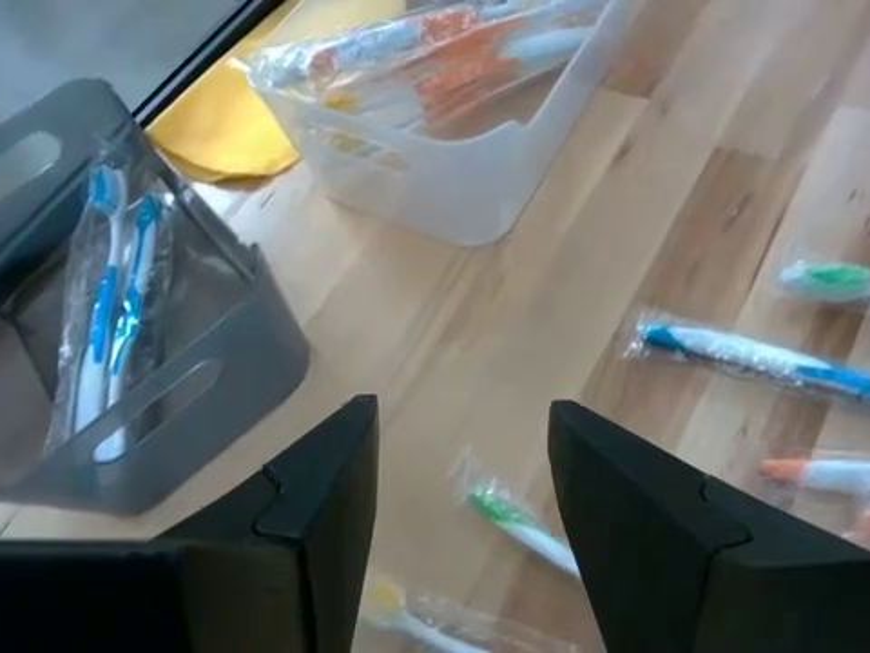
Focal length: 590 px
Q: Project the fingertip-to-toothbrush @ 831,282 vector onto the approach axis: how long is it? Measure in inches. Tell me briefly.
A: 5.7 inches or so.
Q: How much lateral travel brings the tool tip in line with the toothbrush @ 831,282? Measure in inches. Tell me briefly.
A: For the toothbrush @ 831,282: 6.7 inches to the right.
